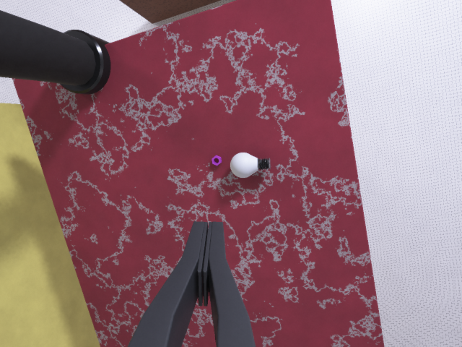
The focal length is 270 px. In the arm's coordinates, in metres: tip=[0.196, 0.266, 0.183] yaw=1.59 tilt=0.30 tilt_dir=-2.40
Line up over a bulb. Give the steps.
Bulb: at (247, 165)
Going straight down, the gripper lands at: (254, 167)
Gap right in the picture ~ -0.008 m
Gap up in the picture ~ 0.003 m
Picture right, in the arm's axes = (cos(yaw), sin(yaw)) = (cos(1.59), sin(1.59)) = (-0.019, 1.000)
Picture up, in the arm's axes = (-sin(yaw), cos(yaw)) = (-1.000, -0.019)
Move = gap right * picture right + gap up * picture up = -0.008 * (-0.019, 1.000) + 0.003 * (-1.000, -0.019) = (-0.003, -0.008) m
Target = tip + move = (0.196, 0.266) + (-0.003, -0.008) = (0.193, 0.258) m
Distance to move = sqrt((-0.003)**2 + (-0.008)**2) = 0.009 m
Lined up already (within 0.02 m)? 0.009 < 0.02, so yes
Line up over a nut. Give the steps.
Nut: at (214, 161)
Going straight down, the gripper lands at: (254, 167)
Gap right in the picture ~ -0.063 m
Gap up in the picture ~ 0.001 m
Picture right, in the arm's axes = (cos(yaw), sin(yaw)) = (cos(1.59), sin(1.59)) = (-0.019, 1.000)
Picture up, in the arm's axes = (-sin(yaw), cos(yaw)) = (-1.000, -0.019)
Move = gap right * picture right + gap up * picture up = -0.063 * (-0.019, 1.000) + 0.001 * (-1.000, -0.019) = (0.000, -0.063) m
Target = tip + move = (0.196, 0.266) + (0.000, -0.063) = (0.196, 0.203) m
Distance to move = sqrt(0.000**2 + (-0.063)**2) = 0.063 m
Lined up already (within 0.02 m)? 0.063 >= 0.02, so no
